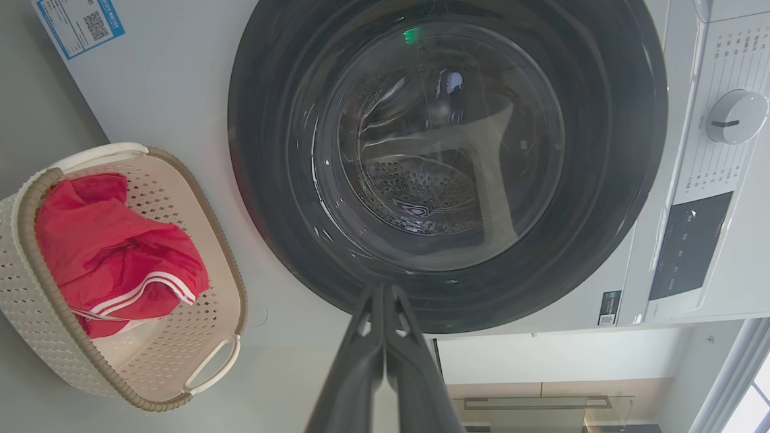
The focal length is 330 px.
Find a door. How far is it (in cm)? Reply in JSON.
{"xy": [612, 201], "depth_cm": 29.0}
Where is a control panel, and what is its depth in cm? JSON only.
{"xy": [687, 246], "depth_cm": 33.4}
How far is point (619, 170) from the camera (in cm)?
27.9
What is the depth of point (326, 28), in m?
0.262
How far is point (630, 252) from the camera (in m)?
0.337
